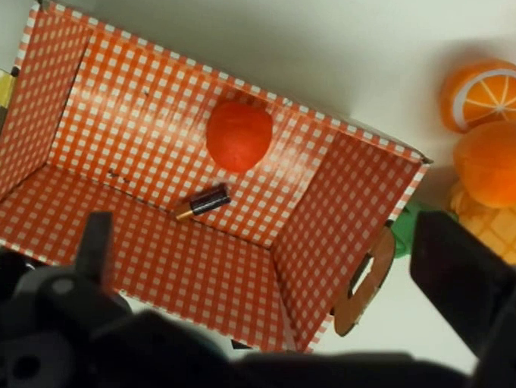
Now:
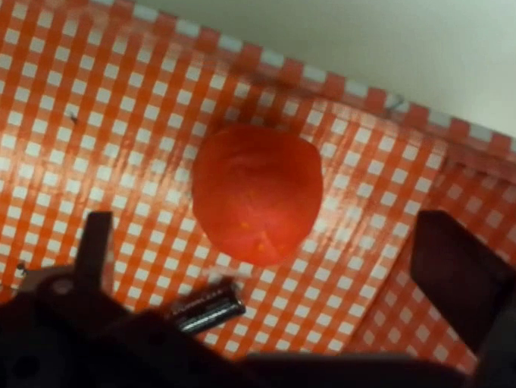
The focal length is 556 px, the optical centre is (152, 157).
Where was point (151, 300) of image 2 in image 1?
[180, 194]
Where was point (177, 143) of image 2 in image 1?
[200, 109]
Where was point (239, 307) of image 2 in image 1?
[228, 199]
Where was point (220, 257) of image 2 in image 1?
[219, 172]
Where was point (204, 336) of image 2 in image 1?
[208, 215]
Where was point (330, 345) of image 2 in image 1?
[276, 224]
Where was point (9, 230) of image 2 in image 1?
[106, 151]
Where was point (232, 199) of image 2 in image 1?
[224, 139]
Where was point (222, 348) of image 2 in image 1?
[217, 224]
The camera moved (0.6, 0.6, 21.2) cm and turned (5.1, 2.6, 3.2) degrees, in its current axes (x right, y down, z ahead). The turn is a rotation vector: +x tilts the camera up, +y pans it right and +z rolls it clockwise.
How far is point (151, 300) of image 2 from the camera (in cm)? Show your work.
In image 1: (180, 194)
Lens distortion: small
Without the rotation = (180, 194) rotated by (-5.1, -2.6, -3.2) degrees = (158, 243)
Shift in y = 243 - 300 = -57 px
Pixels from centre = 243 - 157 = 86 px
Depth = (focal length · move down - pixels from centre · move ahead) / shift = (556 · 0.6 - 86 · 21.2) / (-57) = (333.6 - 1823.2) / (-57) = -1489.6 / (-57) = 26.1 cm
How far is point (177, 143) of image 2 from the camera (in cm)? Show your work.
In image 1: (200, 109)
Lens distortion: small
Without the rotation = (200, 109) rotated by (-5.1, -2.6, -3.2) degrees = (173, 157)
Shift in y = 157 - 143 = 14 px
Pixels from centre = 157 - 157 = 0 px
Depth = (focal length · move down - pixels from centre · move ahead) / shift = (556 · 0.6 - 0 · 21.2) / 14 = (333.6 - 0) / 14 = 333.6 / 14 = 23.8 cm
